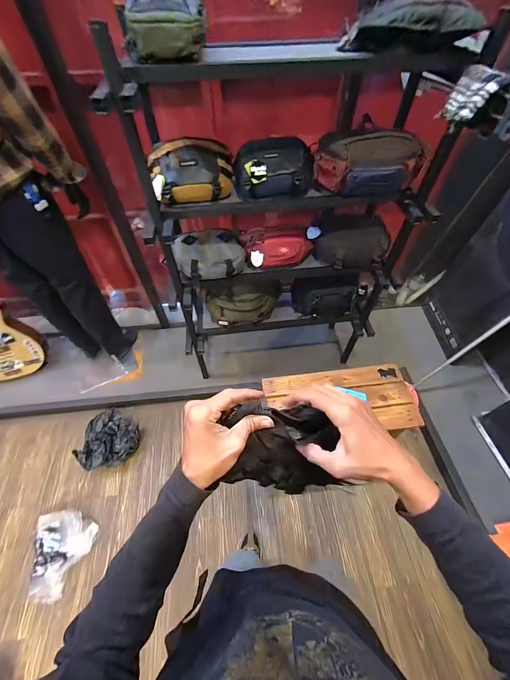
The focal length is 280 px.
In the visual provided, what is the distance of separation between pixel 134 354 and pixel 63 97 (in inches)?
45.33

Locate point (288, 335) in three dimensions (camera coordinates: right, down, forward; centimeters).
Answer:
(21.2, -3.2, 179.8)

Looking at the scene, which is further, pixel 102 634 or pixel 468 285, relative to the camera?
pixel 468 285

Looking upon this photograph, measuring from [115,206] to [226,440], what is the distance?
1.315m

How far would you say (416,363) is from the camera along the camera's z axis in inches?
69.10

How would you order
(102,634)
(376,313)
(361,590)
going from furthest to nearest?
(376,313)
(361,590)
(102,634)

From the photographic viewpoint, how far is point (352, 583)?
3.737ft

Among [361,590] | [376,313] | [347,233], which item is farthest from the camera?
[376,313]

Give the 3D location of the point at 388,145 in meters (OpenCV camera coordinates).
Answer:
(0.387, -0.565, 0.818)

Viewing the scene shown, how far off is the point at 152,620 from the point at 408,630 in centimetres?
125.5

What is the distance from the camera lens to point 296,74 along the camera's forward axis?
129.9 cm

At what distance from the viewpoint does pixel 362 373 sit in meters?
1.170

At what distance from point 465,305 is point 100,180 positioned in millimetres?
1910

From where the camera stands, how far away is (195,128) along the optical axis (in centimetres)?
121.6

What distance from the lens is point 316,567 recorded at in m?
1.174

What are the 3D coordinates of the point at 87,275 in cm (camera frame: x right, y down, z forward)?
(-76.5, -29.4, 128.6)

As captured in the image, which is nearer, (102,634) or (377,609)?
(102,634)

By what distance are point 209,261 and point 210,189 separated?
239 millimetres

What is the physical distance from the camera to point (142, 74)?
1.002 meters

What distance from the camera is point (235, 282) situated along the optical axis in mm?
1227

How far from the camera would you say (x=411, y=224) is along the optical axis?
931mm

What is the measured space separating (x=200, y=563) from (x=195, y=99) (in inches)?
75.35

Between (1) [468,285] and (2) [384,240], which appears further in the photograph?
(1) [468,285]
